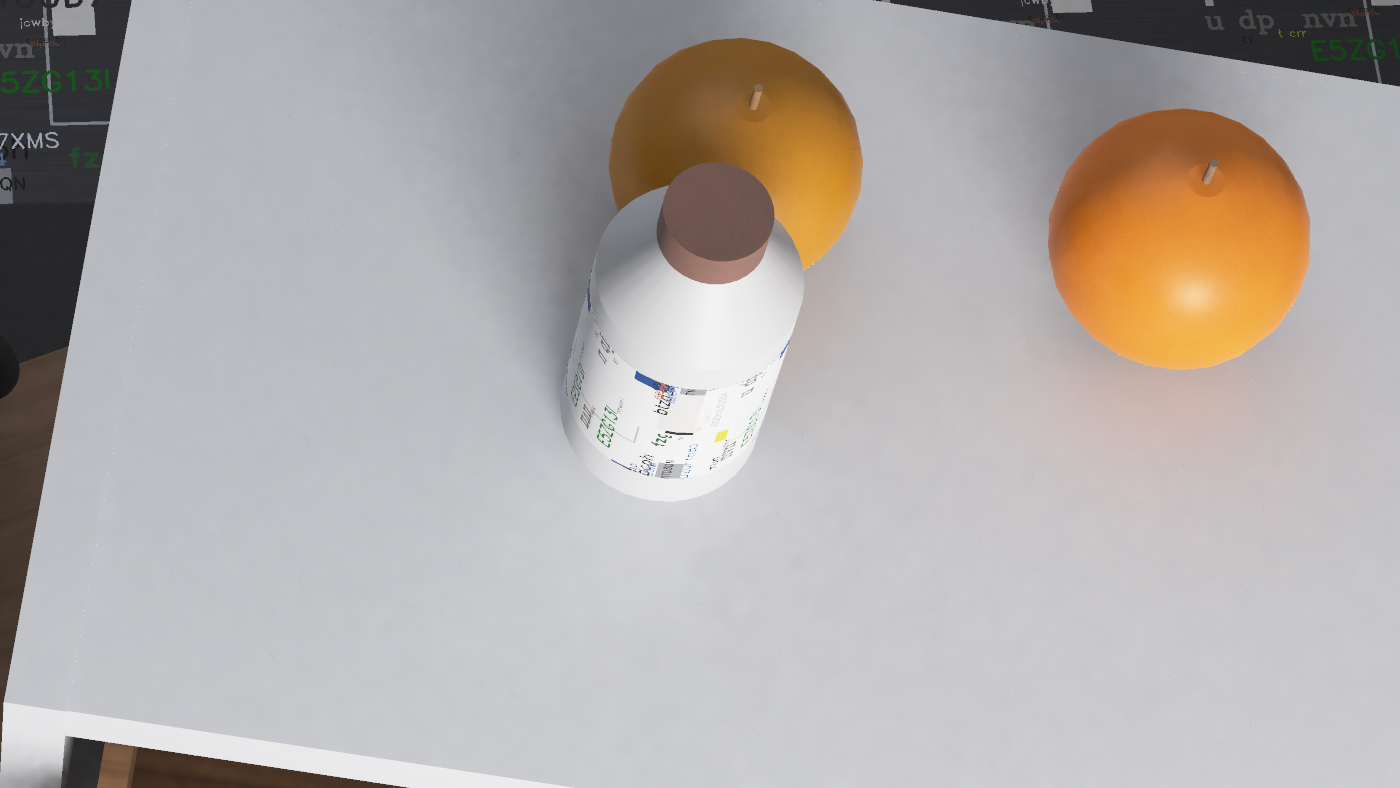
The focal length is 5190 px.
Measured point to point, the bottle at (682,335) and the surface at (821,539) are 10 centimeters apart.
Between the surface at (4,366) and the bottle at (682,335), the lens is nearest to the bottle at (682,335).
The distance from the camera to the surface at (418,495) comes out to 146 centimeters.
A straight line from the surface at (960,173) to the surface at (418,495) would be 20 centimeters long.
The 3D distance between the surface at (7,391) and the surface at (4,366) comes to 2 centimeters.
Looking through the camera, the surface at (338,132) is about 151 centimeters away.
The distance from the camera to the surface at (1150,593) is 148 centimeters.
